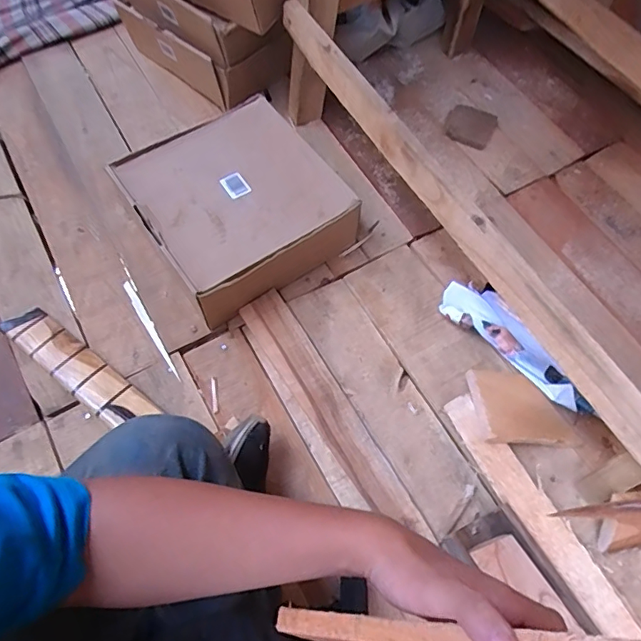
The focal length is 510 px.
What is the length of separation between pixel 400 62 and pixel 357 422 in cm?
67.3

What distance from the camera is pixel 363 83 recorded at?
2.050 feet

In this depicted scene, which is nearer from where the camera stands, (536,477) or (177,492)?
(177,492)

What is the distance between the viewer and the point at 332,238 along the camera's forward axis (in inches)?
27.97

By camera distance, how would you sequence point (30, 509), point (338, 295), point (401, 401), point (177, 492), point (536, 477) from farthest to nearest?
point (338, 295) → point (401, 401) → point (536, 477) → point (177, 492) → point (30, 509)

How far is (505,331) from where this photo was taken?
26.46 inches

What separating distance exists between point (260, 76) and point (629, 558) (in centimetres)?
85.5

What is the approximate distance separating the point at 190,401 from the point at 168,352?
78 millimetres

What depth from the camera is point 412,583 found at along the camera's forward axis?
300mm

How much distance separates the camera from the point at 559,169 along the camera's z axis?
84.6 centimetres

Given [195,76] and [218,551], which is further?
[195,76]

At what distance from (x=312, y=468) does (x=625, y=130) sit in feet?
2.57

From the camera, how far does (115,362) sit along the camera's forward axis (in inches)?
26.91

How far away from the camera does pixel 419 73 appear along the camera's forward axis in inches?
36.70

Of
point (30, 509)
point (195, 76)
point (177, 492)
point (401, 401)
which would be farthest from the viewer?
point (195, 76)

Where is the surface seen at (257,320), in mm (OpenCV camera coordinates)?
(-88, 0, 708)

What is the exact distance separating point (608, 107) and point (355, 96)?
539 millimetres

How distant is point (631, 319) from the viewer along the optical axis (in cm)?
73.1

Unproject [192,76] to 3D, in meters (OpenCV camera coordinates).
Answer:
(-0.217, -0.414, 0.867)

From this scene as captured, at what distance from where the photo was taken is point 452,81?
91.9 cm

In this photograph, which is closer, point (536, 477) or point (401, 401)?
point (536, 477)

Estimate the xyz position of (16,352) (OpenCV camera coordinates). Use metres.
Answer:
(-0.407, 0.042, 0.683)

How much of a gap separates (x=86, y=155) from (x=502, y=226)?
70.7cm
